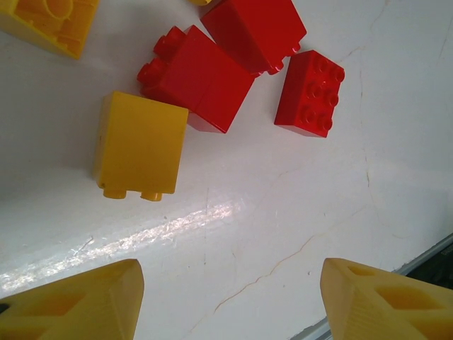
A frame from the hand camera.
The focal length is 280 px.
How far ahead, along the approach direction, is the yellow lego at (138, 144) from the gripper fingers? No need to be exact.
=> The yellow lego at (138, 144): 4 centimetres.
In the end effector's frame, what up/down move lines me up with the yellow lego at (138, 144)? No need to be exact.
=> Move 3 centimetres up.
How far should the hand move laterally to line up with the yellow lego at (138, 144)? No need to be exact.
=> Looks like 4 centimetres to the left.
